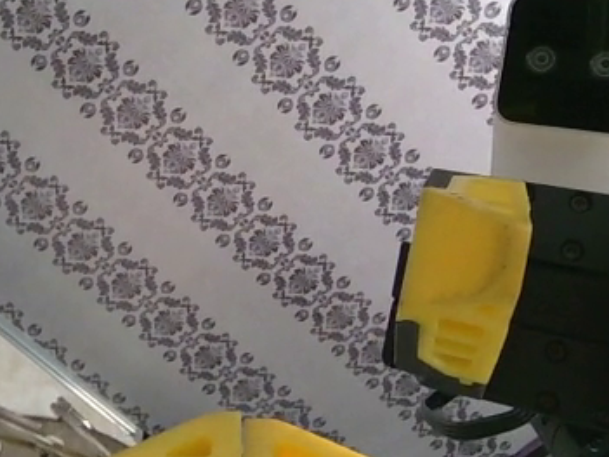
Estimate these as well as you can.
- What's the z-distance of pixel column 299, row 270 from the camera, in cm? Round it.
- Close to 69 centimeters.
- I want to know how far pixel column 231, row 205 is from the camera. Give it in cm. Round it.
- The depth is 66 centimeters.
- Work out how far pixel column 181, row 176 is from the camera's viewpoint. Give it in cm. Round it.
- 64 centimeters from the camera.
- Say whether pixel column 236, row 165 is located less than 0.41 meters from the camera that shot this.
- no
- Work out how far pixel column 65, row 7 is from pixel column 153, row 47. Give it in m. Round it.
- Around 0.08 meters, point to point.
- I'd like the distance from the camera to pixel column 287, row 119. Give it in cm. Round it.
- 63 centimeters from the camera.
